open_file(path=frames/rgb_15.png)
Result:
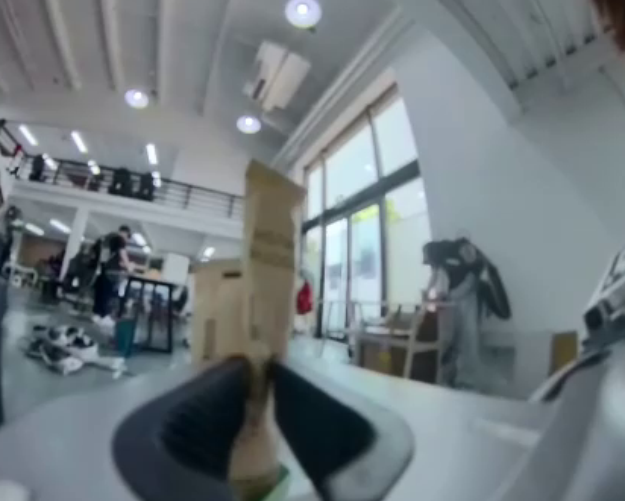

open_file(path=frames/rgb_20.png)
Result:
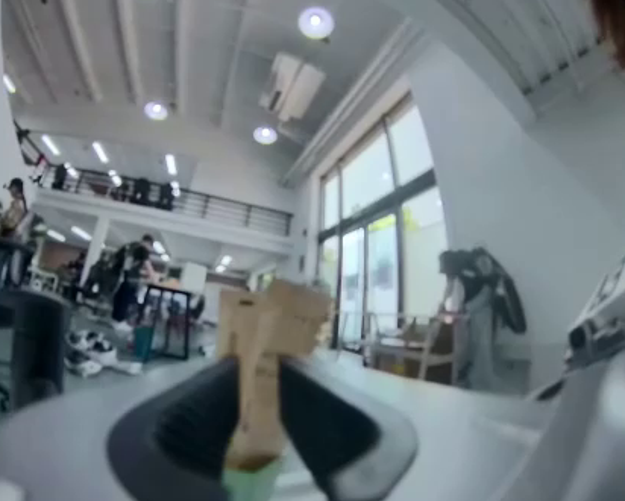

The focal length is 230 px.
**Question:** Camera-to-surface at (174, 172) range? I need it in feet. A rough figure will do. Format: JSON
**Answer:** {"value_ft": 20}

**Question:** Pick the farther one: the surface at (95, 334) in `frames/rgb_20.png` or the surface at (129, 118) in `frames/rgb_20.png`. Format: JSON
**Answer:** {"value": "surface at (129, 118) in `frames/rgb_20.png`"}

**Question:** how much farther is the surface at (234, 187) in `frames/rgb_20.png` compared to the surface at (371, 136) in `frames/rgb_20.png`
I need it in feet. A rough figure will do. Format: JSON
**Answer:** {"value_ft": 5}

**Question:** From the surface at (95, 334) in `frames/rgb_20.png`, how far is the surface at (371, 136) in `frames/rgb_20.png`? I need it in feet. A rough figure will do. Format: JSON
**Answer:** {"value_ft": 18}

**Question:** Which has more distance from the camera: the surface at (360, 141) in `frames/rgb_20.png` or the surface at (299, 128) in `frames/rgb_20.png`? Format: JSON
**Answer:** {"value": "surface at (299, 128) in `frames/rgb_20.png`"}

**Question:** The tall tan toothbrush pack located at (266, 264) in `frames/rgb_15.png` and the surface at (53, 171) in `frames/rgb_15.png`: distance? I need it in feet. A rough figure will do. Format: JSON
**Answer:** {"value_ft": 25}

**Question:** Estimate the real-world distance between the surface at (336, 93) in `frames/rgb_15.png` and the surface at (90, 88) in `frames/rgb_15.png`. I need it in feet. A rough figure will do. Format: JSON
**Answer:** {"value_ft": 23}

